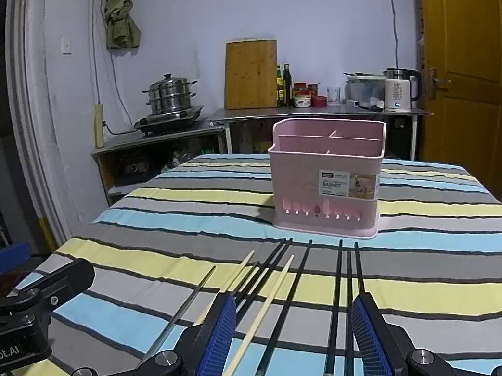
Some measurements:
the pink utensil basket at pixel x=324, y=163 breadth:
0.14 m
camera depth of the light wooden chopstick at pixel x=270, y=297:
0.29 m
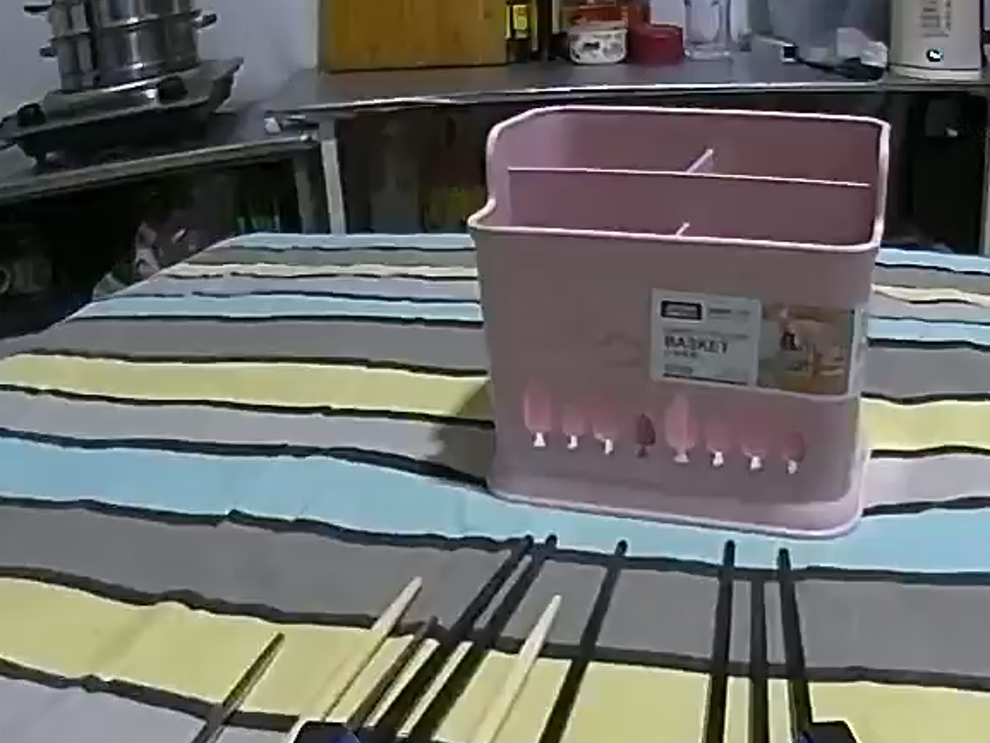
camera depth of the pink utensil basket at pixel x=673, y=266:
0.35 m
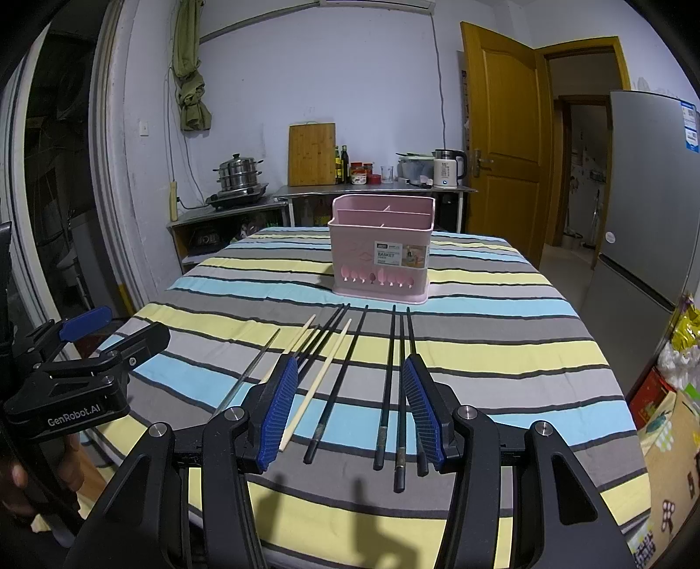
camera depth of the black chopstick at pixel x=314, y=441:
0.20 m
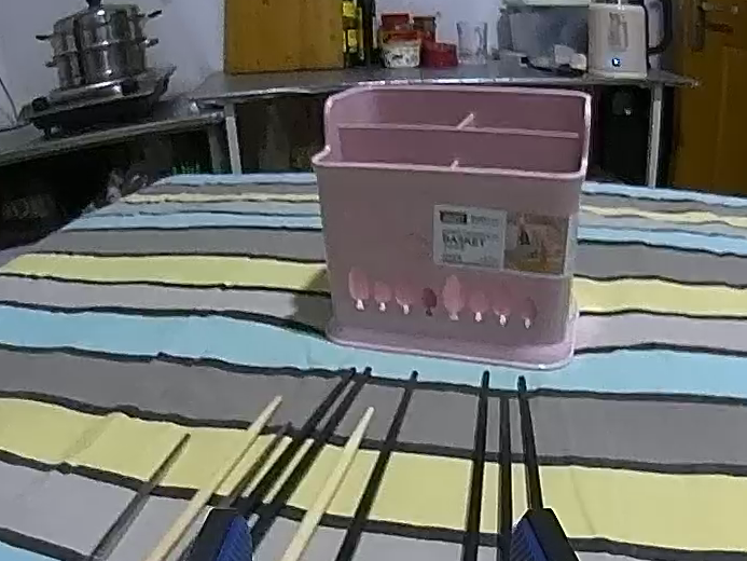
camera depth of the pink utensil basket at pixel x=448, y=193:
0.33 m
